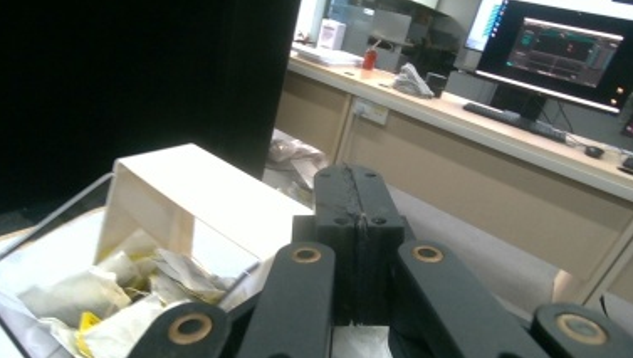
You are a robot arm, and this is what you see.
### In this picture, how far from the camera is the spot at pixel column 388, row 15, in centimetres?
Roughly 452.6 centimetres from the viewpoint.

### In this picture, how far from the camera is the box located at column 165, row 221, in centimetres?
Roughly 30.6 centimetres from the viewpoint.

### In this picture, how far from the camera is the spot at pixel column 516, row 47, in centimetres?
Roughly 159.7 centimetres from the viewpoint.

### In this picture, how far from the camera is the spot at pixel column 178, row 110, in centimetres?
Roughly 139.1 centimetres from the viewpoint.

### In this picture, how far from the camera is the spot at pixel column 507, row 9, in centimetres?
Roughly 158.7 centimetres from the viewpoint.

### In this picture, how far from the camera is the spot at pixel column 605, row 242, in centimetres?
Roughly 127.4 centimetres from the viewpoint.

